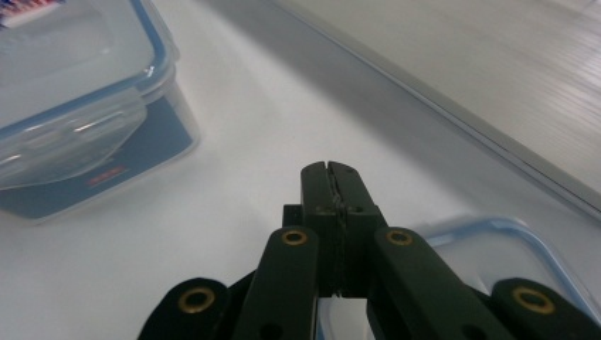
- Let me know the depth of pixel <452, 213>. Use metres.
- approx. 0.166 meters
- Are the camera and pixel <380, 102> separated by more than 0.4 meters? Answer yes or no.
- no
- I need the actual distance from the small blue-rimmed container near <496, 245> to pixel <141, 244>, not the on-screen one. Use metres.
- approx. 0.189 meters
- Distance of pixel <328, 65> relative to pixel <357, 95>, in metres?
- approx. 0.035 meters
- Pixel <328, 65> and pixel <141, 244>: which is further from the camera?
- pixel <328, 65>
- Is the small blue-rimmed container near <496, 245> at less than 0.2 meters from the camera? Answer yes or no.
- yes
